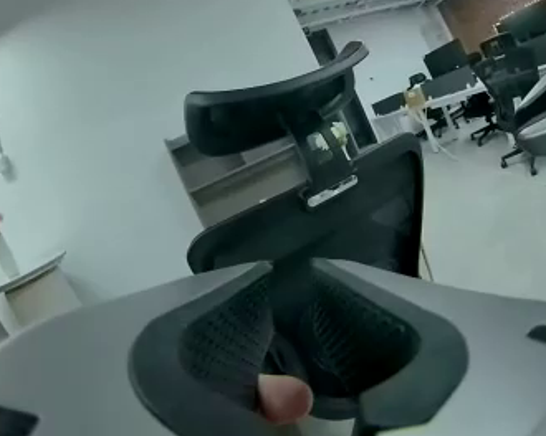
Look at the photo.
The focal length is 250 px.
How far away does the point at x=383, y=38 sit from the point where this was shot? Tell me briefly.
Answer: About 3638 millimetres from the camera.
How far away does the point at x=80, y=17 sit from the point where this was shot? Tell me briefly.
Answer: About 930 millimetres from the camera.
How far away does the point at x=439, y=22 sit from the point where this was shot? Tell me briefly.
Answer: About 3711 millimetres from the camera.
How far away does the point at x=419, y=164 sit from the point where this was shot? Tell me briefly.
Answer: About 480 millimetres from the camera.
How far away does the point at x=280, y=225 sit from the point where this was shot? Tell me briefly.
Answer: About 417 millimetres from the camera.
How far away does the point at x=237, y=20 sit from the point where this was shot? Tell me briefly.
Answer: About 1102 millimetres from the camera.
